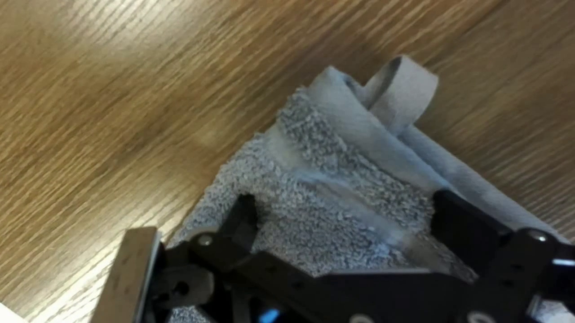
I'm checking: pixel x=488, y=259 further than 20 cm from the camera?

no

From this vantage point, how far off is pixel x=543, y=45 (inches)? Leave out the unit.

5.4

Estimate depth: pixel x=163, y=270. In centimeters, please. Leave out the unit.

9.3

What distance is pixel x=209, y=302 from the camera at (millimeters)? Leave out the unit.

113

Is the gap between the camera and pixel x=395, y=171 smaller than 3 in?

no

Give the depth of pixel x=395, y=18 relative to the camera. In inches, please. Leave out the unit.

5.3

